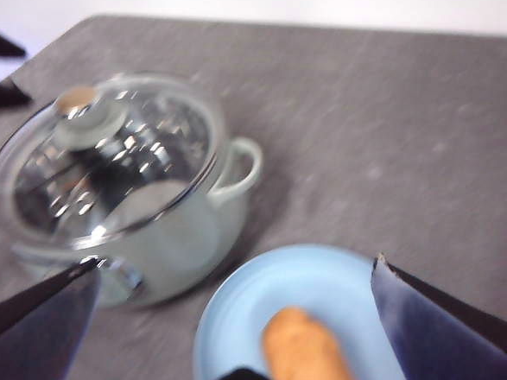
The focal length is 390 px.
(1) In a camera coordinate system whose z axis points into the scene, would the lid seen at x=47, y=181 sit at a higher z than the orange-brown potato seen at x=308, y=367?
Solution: Yes
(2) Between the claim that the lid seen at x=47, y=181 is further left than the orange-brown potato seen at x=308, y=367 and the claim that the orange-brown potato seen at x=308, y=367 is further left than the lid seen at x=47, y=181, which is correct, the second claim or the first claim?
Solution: The first claim
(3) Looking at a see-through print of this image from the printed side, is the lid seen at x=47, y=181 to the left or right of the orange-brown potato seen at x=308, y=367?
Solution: Left
